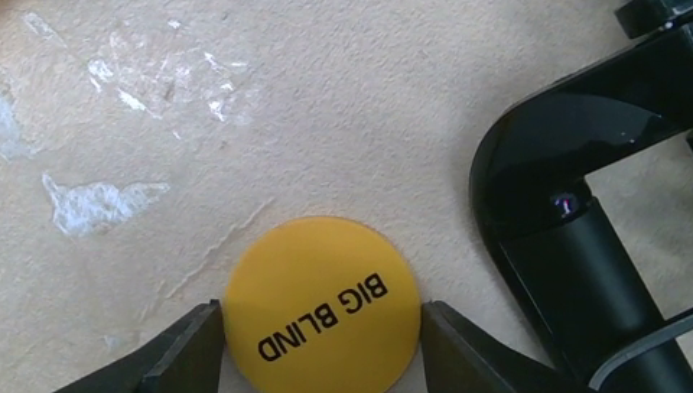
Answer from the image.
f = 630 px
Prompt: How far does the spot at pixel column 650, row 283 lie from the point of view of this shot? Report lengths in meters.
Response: about 0.16m

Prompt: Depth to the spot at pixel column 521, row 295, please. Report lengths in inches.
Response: about 6in

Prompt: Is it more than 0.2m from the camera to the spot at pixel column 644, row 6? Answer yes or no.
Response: no

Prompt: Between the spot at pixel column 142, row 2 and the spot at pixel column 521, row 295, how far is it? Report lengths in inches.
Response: about 4in

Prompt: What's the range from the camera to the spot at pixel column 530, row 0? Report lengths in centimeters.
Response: about 15cm

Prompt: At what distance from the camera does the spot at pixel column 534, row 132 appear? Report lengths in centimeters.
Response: about 13cm

